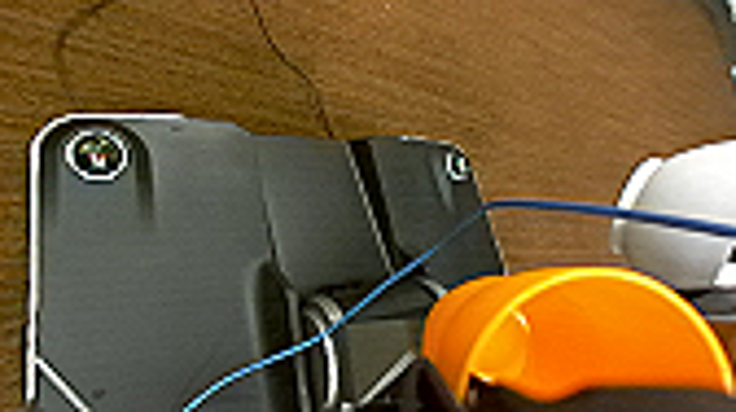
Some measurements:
For this image, is the spot at (247, 273) less than 60 cm away from the camera?
Answer: yep
distance camera the spot at (107, 365)
Reply in plain English.
Answer: It's 36.3 cm away.
What's the range from the camera to the spot at (278, 269)? Reply in plain English.
Answer: Roughly 44.3 cm.
I'm wondering how far the spot at (247, 273) is from the spot at (81, 374). Reply in plain English.
Answer: 16.8 cm or so.
